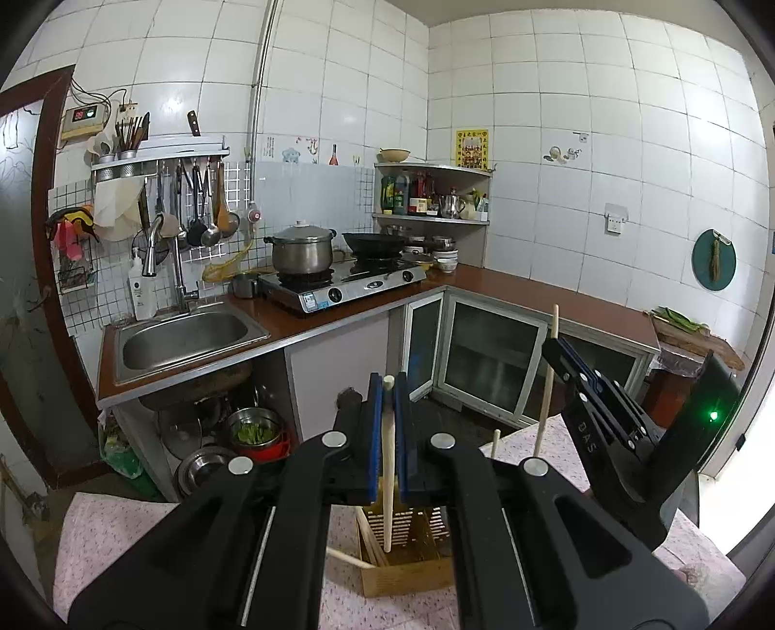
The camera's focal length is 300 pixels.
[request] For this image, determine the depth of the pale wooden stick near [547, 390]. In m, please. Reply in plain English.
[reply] The distance from the camera to the pale wooden stick near [547, 390] is 0.218 meters.
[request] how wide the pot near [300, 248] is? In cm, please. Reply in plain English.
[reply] The width of the pot near [300, 248] is 23.0 centimeters.
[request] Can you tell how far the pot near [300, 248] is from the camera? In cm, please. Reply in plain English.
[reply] Relative to the camera, the pot near [300, 248] sits at a depth of 105.7 centimeters.
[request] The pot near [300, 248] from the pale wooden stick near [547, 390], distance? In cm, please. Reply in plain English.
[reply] In the real scene, the pot near [300, 248] and the pale wooden stick near [547, 390] are separated by 99.7 centimeters, point to point.
